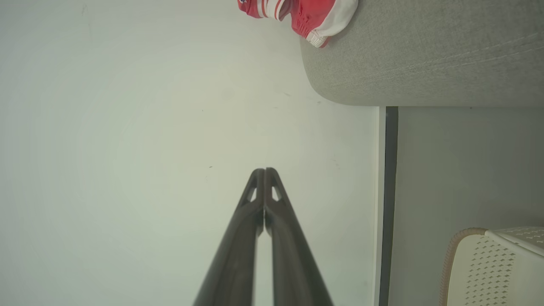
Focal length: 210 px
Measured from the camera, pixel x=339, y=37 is 28 centimeters away.
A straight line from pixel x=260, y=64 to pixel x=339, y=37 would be 35 centimeters long.
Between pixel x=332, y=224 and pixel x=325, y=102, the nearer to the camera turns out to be pixel x=325, y=102.
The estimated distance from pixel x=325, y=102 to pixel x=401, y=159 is 30 centimeters.
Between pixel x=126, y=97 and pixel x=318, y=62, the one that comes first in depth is pixel x=318, y=62.
